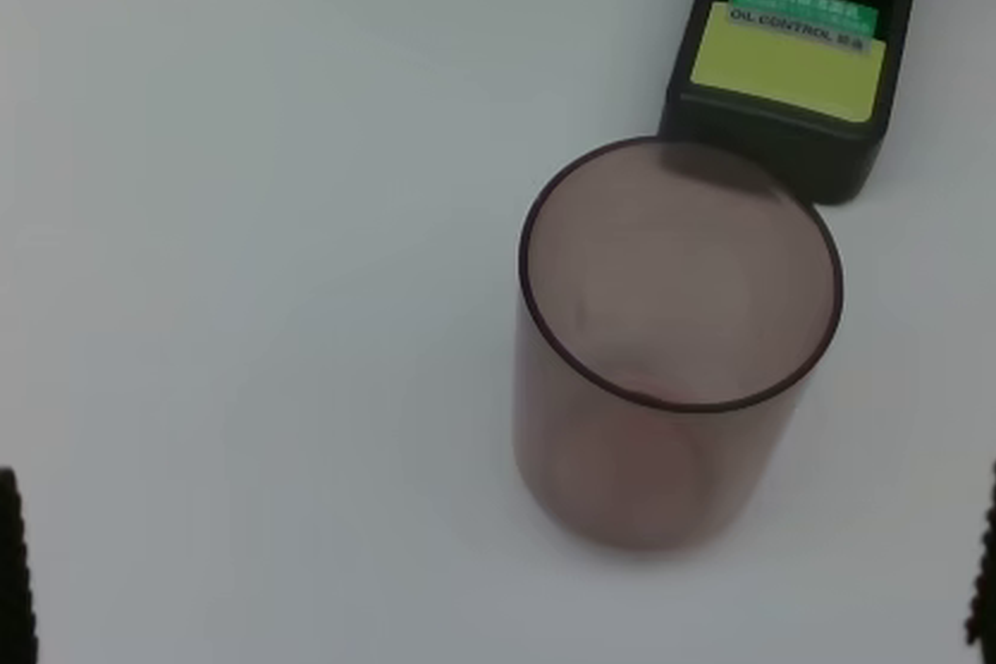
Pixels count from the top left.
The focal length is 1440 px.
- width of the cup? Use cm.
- 6 centimetres
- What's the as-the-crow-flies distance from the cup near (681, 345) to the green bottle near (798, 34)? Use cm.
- 11 centimetres
